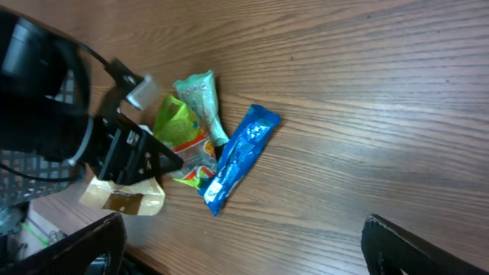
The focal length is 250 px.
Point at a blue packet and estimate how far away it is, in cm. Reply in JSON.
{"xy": [243, 148], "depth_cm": 35.7}
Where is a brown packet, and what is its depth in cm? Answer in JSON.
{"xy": [136, 198], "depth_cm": 47.6}
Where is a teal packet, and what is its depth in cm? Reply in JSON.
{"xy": [195, 88], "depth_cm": 40.1}
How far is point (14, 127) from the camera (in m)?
0.22
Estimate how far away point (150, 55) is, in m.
0.51
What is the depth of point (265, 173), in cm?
37.5
